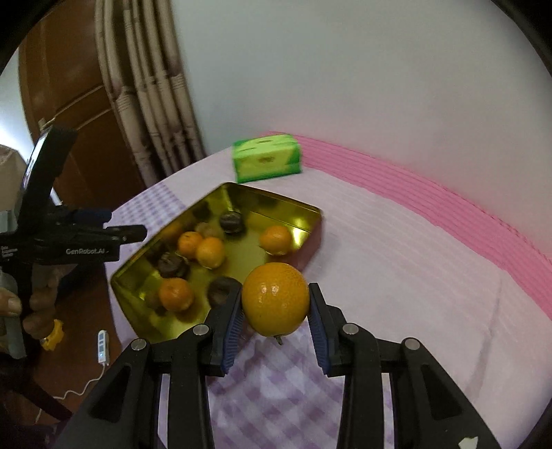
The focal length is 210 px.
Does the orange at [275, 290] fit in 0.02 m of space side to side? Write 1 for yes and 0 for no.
0
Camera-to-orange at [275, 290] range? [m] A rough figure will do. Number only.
0.10
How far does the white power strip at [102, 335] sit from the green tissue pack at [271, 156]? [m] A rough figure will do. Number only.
1.04
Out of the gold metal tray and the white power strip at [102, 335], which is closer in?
gold metal tray
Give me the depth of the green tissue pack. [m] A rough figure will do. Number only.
0.38
